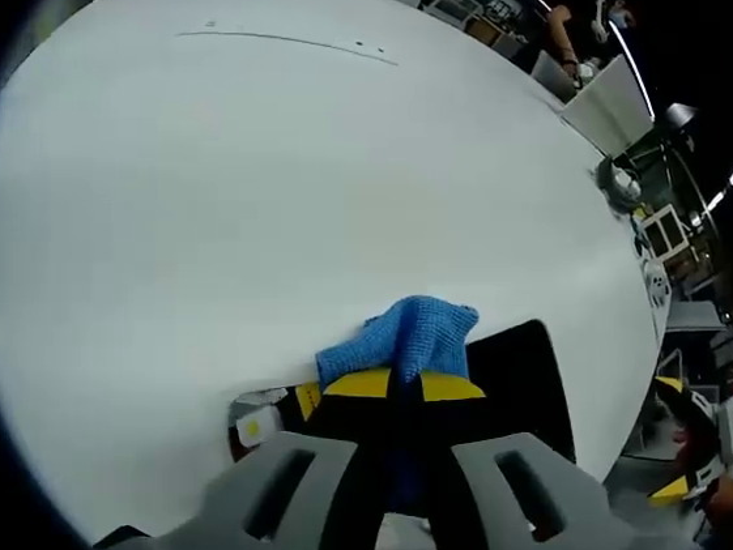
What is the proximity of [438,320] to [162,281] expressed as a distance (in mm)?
138

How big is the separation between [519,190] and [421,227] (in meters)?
0.18

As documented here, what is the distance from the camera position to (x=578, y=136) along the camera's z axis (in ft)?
2.29

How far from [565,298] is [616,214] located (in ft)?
1.92

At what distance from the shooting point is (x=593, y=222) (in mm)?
376

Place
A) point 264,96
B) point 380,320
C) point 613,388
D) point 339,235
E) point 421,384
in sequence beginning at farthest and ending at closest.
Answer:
point 613,388, point 264,96, point 339,235, point 380,320, point 421,384

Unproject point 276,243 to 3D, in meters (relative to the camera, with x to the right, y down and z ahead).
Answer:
(-0.048, -0.016, 0.142)

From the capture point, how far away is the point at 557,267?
0.25 m

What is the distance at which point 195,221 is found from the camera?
128mm

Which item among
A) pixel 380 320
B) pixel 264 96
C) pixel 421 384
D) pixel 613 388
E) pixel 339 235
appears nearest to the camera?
pixel 421 384

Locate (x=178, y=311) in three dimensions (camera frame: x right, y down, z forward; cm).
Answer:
(-9.0, 1.8, 10.9)

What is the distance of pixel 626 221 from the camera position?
57.8 cm

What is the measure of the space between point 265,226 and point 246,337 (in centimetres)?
6.0

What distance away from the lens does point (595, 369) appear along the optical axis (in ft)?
0.71

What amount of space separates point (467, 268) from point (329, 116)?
162mm

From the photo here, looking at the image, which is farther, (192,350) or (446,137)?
(446,137)

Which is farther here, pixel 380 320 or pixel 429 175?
pixel 429 175

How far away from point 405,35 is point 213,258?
55.6 centimetres

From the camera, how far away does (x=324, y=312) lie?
0.14m

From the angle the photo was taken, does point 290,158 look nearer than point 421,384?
No

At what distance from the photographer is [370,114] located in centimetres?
22.0

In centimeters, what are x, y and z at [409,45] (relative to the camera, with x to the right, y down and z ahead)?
(6.6, -41.5, 37.1)

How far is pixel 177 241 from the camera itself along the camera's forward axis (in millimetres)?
120
